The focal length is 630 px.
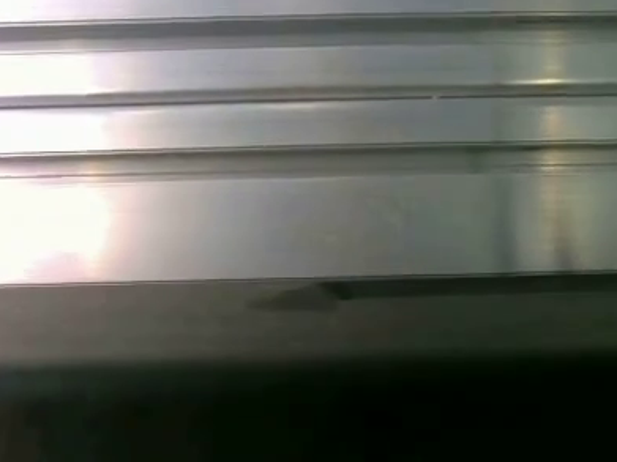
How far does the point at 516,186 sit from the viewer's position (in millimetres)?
203

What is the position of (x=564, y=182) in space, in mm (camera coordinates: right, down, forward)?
(84, -16, 203)

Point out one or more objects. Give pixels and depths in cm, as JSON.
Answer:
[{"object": "slatted table", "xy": [340, 81], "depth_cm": 19.9}]

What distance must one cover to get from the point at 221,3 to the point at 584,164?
12.6 centimetres

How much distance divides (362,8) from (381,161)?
0.047m

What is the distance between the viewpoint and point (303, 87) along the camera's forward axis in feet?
0.655

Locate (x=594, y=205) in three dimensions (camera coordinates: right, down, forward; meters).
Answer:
(0.094, -0.008, 0.203)

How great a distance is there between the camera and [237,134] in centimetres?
20.2

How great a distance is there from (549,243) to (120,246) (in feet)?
0.466

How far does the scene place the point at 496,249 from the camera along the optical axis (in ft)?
0.677

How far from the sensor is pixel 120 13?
197 millimetres

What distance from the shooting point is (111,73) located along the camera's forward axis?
200 mm

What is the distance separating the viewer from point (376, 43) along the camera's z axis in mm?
197

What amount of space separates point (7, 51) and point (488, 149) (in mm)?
155

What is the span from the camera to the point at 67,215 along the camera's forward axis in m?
0.207
